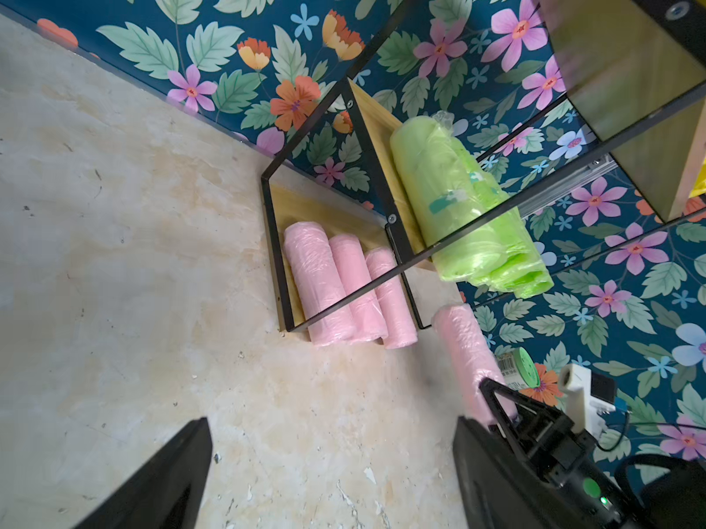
Q1. In this wrist-cam shot, is the pale pink roll at (x=306, y=243) right of the fingers? Return a boolean.
A1. False

Q2. The pale pink roll at (x=306, y=243): how far in front of the fingers, along the direction the hand points?
A2. About 25.7 centimeters

